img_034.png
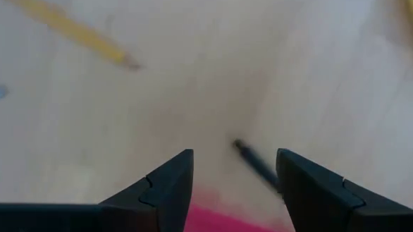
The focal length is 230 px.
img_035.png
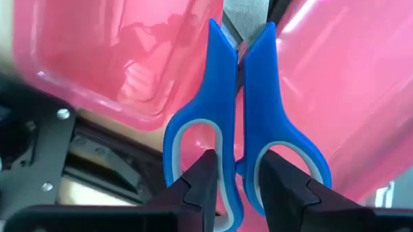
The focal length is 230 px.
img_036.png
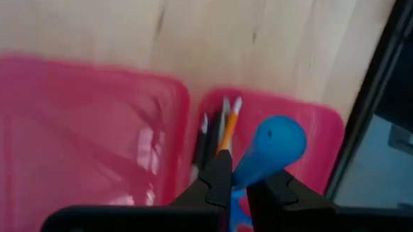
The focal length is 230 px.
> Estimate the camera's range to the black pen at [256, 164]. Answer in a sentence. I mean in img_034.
That's 6.9 inches.
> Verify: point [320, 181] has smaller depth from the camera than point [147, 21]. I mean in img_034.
yes
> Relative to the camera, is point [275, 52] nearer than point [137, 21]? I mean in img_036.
no
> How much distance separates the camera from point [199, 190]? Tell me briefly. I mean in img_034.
Approximately 6.9 inches.
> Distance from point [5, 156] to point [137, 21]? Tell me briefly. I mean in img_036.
Estimated: 6.8 inches.
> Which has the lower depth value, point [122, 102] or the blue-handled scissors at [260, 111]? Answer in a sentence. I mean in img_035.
Pretty sure it's the blue-handled scissors at [260, 111].
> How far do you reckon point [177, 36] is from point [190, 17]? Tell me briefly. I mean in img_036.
Around 0.8 inches, point to point.
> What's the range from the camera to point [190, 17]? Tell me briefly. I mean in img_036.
Looks like 8.4 inches.
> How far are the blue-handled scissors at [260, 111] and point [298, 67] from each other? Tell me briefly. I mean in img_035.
Close to 5.2 inches.
